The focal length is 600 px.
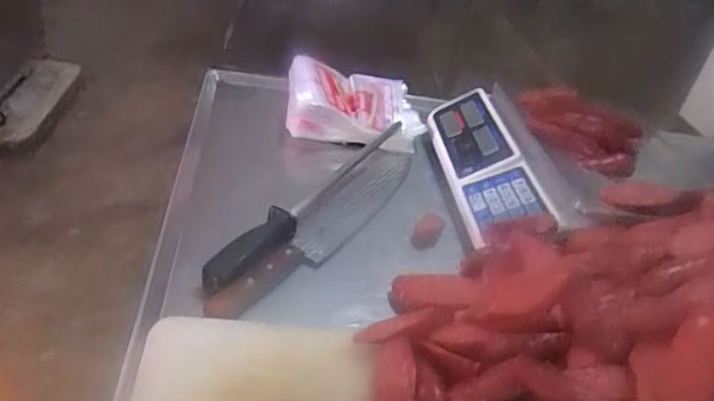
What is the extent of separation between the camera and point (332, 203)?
2.430 feet

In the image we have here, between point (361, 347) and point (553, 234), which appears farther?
point (553, 234)

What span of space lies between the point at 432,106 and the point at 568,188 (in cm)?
32.3

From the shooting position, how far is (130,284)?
146.6 cm

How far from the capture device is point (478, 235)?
688mm

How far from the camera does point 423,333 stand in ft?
1.710

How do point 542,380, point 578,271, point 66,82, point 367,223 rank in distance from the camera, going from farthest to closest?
1. point 66,82
2. point 367,223
3. point 578,271
4. point 542,380

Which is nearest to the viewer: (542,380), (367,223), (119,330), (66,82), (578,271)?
(542,380)

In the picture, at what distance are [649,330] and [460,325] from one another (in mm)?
154

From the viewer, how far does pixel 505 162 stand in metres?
0.786

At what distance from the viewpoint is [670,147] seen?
1125 millimetres

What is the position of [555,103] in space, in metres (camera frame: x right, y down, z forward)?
(0.287, -0.140, 0.871)

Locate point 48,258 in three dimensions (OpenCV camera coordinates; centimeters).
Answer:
(-81.2, 15.4, 157.0)

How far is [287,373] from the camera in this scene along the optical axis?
478mm

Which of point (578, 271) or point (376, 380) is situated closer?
point (376, 380)

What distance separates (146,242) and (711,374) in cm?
163.5

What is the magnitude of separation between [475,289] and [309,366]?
18.9 centimetres

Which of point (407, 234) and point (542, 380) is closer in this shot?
point (542, 380)

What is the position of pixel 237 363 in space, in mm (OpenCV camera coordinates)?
(-96, 131, 482)

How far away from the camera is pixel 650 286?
48.6 cm

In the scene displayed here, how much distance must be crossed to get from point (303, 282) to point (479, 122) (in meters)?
0.395

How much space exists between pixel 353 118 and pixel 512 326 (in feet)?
1.424

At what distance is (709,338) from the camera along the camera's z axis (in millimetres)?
427
